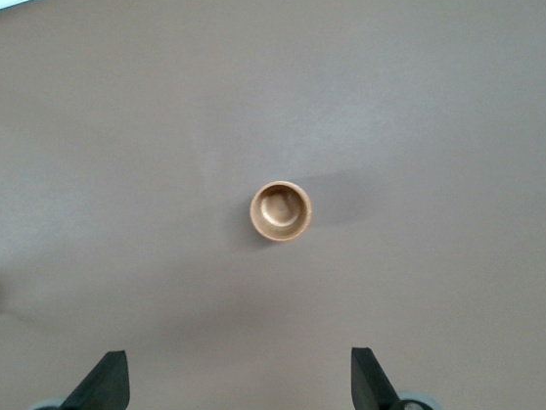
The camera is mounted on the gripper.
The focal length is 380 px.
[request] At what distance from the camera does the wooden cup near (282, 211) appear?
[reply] That's 0.606 m.
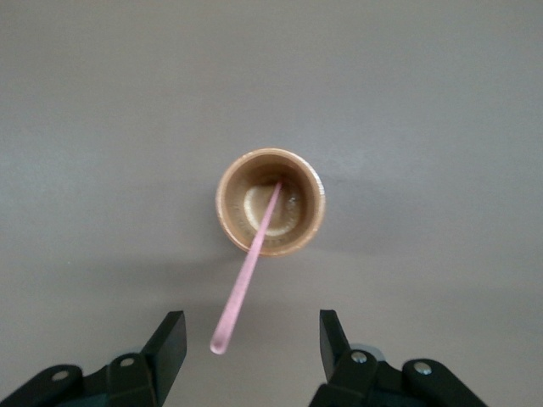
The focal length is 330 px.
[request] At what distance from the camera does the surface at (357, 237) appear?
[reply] That's 0.358 m.
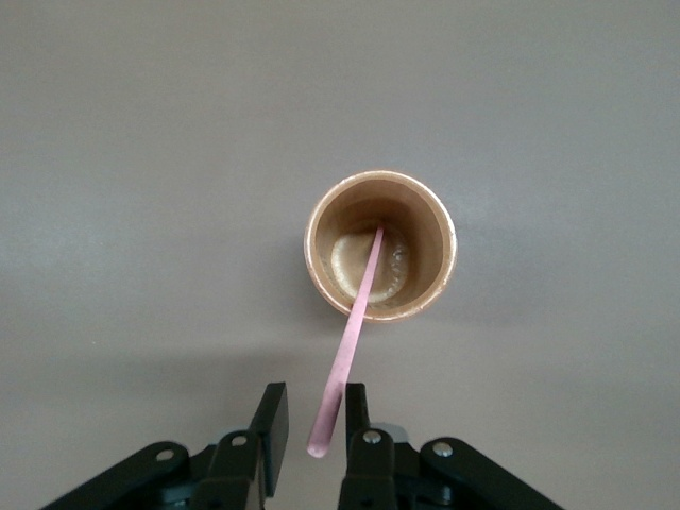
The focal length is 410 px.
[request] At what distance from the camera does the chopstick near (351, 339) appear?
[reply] That's 0.193 m.
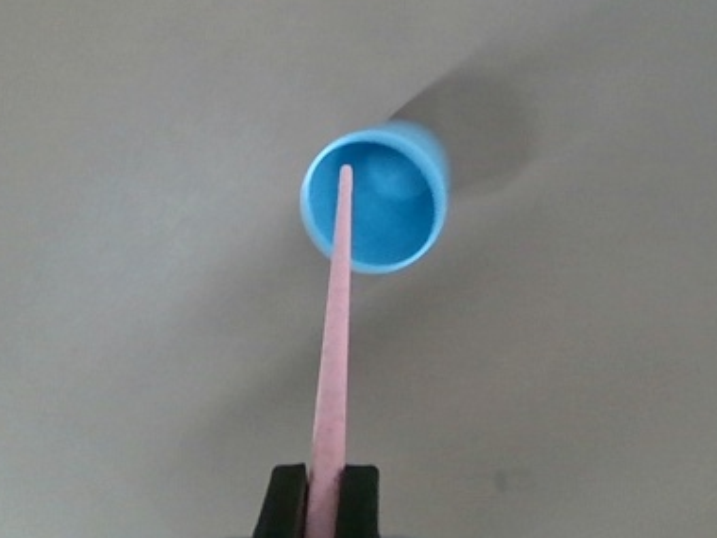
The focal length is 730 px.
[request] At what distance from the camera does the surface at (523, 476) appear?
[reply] That's 0.561 m.
